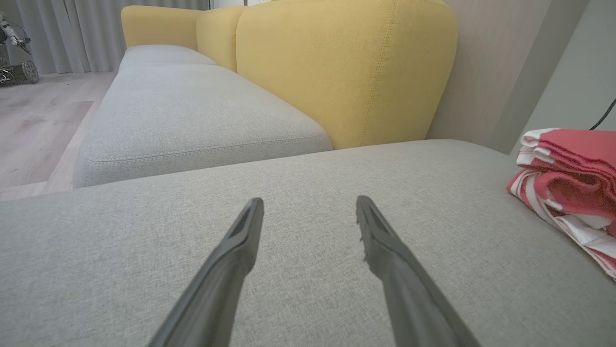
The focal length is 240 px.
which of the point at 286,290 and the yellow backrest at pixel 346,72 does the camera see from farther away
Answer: The yellow backrest at pixel 346,72
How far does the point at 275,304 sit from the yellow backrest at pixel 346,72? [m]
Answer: Approx. 0.585 m
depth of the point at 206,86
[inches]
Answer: Approx. 29.9 in
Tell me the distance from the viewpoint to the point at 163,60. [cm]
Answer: Approx. 135.0 cm
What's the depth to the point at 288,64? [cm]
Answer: Approx. 83.4 cm
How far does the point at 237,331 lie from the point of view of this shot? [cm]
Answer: Approx. 14.3 cm
